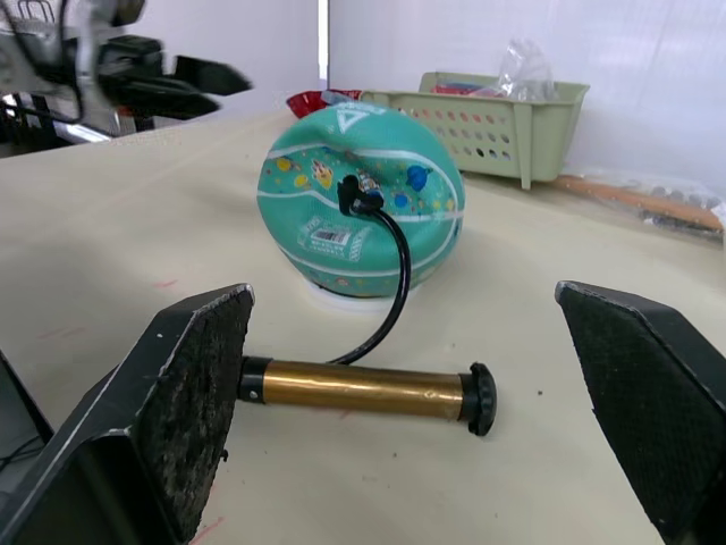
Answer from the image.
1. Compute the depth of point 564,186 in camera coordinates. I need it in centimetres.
62.6 cm
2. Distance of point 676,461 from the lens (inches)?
2.5 in
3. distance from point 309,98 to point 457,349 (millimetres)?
717 mm
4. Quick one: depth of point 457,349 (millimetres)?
343 mm
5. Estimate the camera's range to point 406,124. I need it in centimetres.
35.5 cm
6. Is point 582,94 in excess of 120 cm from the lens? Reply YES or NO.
NO
